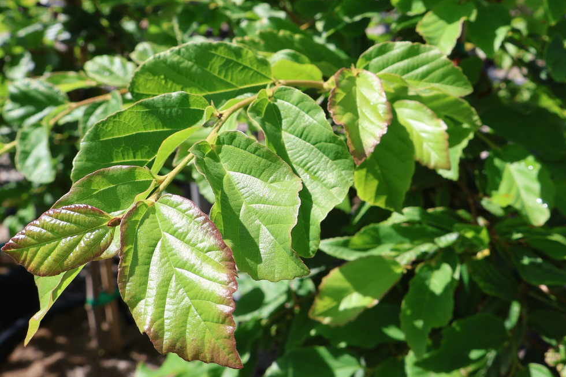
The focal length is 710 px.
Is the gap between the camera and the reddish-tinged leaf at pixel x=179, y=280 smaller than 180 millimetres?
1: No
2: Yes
1
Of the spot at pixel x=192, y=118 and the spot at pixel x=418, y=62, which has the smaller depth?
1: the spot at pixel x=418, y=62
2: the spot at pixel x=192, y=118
2
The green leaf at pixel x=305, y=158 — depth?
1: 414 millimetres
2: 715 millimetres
1
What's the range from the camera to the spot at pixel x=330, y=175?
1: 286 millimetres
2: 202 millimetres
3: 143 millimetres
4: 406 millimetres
4
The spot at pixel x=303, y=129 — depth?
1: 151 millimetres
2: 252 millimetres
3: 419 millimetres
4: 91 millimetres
3
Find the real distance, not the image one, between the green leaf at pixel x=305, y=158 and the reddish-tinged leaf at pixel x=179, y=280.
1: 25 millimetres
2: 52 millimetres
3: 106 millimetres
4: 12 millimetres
3
